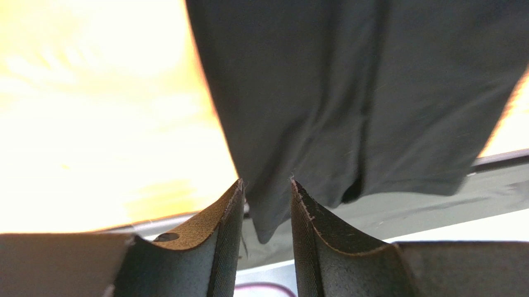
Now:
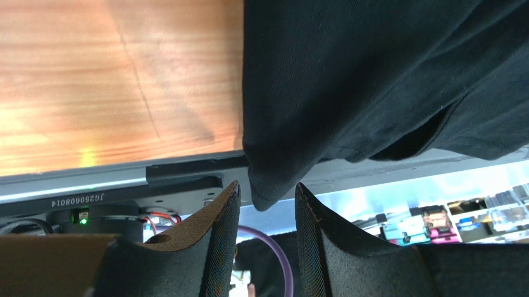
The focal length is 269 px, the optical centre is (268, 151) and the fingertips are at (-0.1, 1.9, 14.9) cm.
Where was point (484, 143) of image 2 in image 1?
[432, 182]
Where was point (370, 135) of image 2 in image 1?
[328, 181]
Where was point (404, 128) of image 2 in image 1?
[343, 172]
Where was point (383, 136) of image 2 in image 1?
[334, 179]
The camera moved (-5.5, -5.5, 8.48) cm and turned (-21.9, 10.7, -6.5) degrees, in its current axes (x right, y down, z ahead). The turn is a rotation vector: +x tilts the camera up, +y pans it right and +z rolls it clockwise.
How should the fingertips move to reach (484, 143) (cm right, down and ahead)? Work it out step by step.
In image 1: (432, 182)
Lens distortion: small
With the camera's turn undone = (432, 182) rotated by (21.9, -10.7, 6.5) degrees = (373, 94)
Shift in x = 373 - 484 = -111 px
Pixels from centre = 373 - 268 = 105 px
Depth = (focal length * move right - pixels from centre * move ahead) / shift = (269 * (-5.5) - 105 * 8.48) / (-111) = (-1479.5 - 890.4) / (-111) = -2369.9 / (-111) = 21.4 cm
Right of the camera: about 17.5 cm
Down from the camera: about -0.6 cm
Offset = (right, down, depth) - fingertips = (17.5, -0.6, 21.4) - (-0.1, 1.9, 14.9) = (17.6, -2.5, 6.5) cm
Between the fingers? no
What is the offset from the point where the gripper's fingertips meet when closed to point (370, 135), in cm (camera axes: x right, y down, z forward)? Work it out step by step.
In image 1: (328, 181)
Lens distortion: small
With the camera's turn undone = (328, 181) rotated by (21.9, -10.7, 6.5) degrees = (279, 81)
Shift in x = 279 - 370 = -91 px
Pixels from centre = 279 - 268 = 11 px
Depth = (focal length * move right - pixels from centre * move ahead) / shift = (269 * (-5.5) - 11 * 8.48) / (-91) = (-1479.5 - 93.28) / (-91) = -1572.78 / (-91) = 17.3 cm
Right of the camera = (x - centre x) * depth / focal length = (370 - 268) * 17.3 / 269 = 6.6 cm
Down from the camera = (y - centre y) * depth / focal length = (135 - 151) * 17.3 / 269 = -1.0 cm
Offset = (right, down, depth) - fingertips = (6.6, -1.0, 17.3) - (-0.1, 1.9, 14.9) = (6.7, -2.9, 2.4) cm
Between the fingers? no
